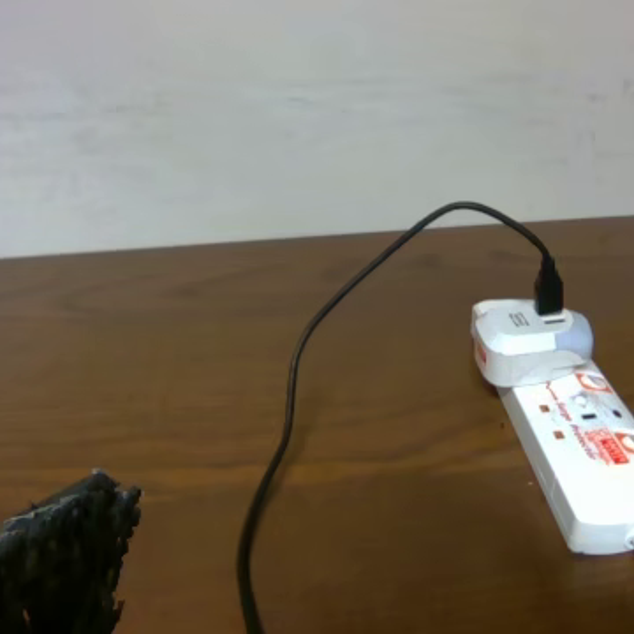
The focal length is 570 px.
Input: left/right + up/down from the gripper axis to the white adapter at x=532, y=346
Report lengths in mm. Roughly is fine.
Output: right by 81 mm, down by 85 mm
